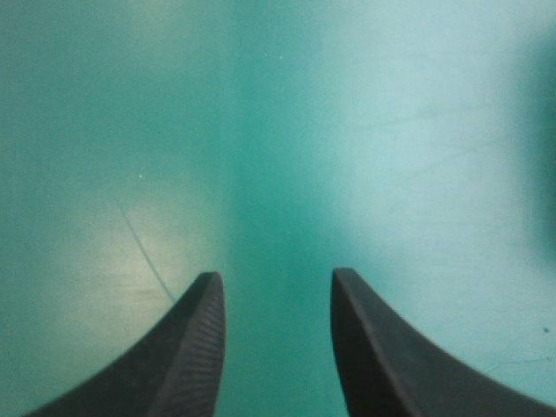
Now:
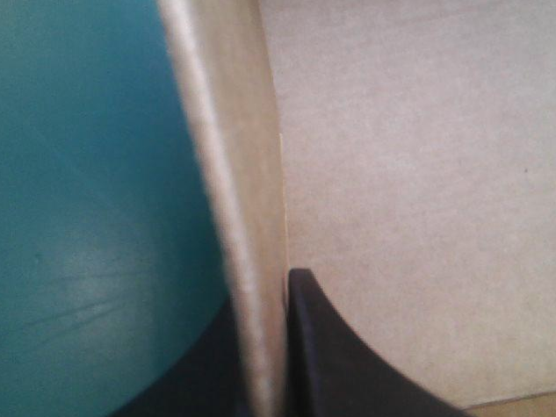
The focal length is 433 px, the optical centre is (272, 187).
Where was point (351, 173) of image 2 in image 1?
out of view
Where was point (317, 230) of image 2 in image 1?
out of view
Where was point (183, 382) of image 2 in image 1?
on the gripper
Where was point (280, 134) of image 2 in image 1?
out of view
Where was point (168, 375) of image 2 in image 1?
on the gripper
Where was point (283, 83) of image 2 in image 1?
out of view
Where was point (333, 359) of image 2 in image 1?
on the gripper
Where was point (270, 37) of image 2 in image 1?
out of view
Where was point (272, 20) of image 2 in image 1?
out of view
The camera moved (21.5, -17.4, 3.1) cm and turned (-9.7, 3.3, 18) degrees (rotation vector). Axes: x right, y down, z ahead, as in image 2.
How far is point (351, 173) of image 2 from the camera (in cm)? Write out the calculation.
Match in image 1: out of view, so can't triangulate
Depth ≈ 16.4 cm
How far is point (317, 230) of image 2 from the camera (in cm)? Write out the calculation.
Match in image 1: out of view, so can't triangulate
Depth ≈ 16.4 cm
